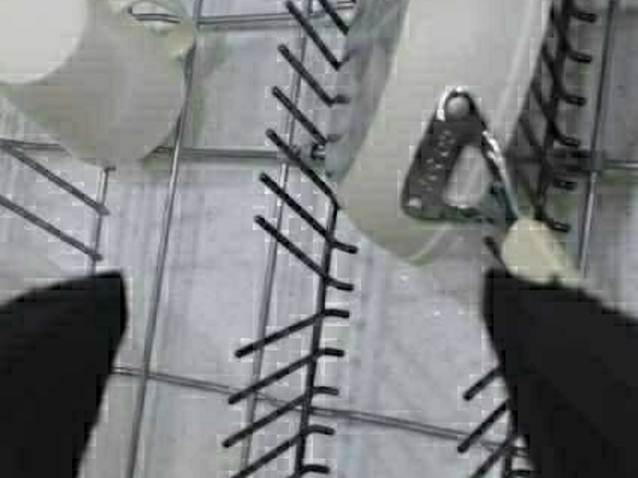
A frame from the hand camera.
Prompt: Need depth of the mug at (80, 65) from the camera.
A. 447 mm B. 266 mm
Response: A. 447 mm

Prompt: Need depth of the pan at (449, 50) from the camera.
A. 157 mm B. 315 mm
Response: B. 315 mm

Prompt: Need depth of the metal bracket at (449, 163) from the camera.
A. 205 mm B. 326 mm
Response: B. 326 mm

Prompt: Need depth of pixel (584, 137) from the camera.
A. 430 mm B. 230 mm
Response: A. 430 mm

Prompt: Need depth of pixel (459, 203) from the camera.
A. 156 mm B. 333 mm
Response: B. 333 mm

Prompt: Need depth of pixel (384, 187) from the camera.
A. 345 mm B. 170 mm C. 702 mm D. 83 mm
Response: A. 345 mm

